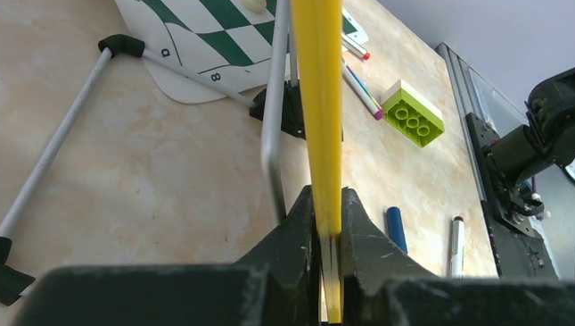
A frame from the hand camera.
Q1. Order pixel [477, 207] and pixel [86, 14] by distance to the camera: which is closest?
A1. Pixel [86, 14] is nearer.

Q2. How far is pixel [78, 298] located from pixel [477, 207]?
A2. It comes to 0.44 m.

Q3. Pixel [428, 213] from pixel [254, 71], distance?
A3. About 0.20 m, straight-line.

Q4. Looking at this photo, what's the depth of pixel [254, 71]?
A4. Pixel [254, 71] sits about 0.31 m away.

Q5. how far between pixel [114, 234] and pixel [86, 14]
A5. Around 0.14 m, point to point.

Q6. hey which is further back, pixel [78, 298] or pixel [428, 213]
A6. Pixel [428, 213], it's more distant.

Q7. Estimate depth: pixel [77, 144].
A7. 0.20 m or so.

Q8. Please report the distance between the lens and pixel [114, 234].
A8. Approximately 0.18 m.

